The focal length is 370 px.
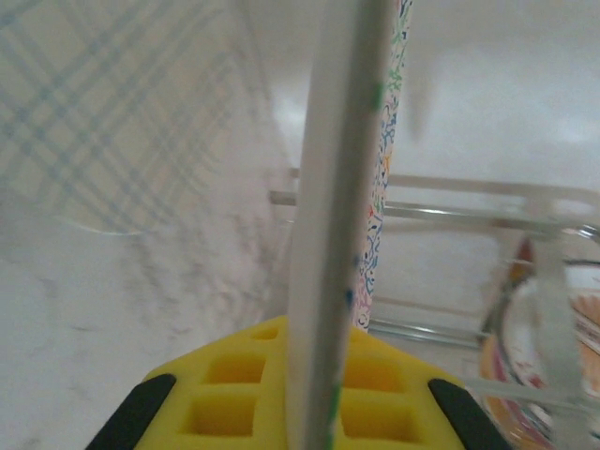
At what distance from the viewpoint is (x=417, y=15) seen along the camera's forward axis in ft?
1.19

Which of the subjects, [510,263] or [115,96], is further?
[510,263]

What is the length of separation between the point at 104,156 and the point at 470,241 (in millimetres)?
549

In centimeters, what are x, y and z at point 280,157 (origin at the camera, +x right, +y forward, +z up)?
(-2.7, 54.8, 9.7)

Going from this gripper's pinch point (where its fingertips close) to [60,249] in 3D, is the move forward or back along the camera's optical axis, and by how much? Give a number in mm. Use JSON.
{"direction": "forward", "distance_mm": 134}

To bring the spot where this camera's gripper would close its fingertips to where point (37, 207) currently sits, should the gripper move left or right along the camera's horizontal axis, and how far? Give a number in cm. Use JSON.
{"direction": "left", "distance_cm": 15.4}

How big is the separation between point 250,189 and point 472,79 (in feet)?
0.93

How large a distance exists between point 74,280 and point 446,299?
0.70m

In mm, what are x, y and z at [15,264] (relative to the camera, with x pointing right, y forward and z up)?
(-160, 205, -23)

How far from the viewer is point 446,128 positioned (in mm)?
451

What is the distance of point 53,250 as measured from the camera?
225 millimetres

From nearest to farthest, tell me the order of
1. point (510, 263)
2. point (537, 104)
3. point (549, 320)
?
1. point (549, 320)
2. point (537, 104)
3. point (510, 263)

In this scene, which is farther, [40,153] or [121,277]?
[121,277]

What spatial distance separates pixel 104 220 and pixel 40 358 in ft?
0.31

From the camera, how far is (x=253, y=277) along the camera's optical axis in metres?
0.50

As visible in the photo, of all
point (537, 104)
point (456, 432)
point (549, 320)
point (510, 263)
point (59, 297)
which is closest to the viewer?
point (456, 432)

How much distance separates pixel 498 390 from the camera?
32.0cm

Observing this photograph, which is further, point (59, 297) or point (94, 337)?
point (94, 337)

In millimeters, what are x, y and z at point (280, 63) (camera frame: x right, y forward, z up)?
(-22, 450, 197)

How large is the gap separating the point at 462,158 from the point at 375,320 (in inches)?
22.00

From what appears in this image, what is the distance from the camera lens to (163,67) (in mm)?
284

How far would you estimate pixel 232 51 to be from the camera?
394mm

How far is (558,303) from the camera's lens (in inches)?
14.66

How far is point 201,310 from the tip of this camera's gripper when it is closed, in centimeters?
31.3

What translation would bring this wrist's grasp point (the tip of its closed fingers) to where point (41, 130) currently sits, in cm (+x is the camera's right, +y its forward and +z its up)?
(-14.6, 10.9, 8.2)

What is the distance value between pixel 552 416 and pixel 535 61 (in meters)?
0.33

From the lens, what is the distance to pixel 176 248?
33.8cm
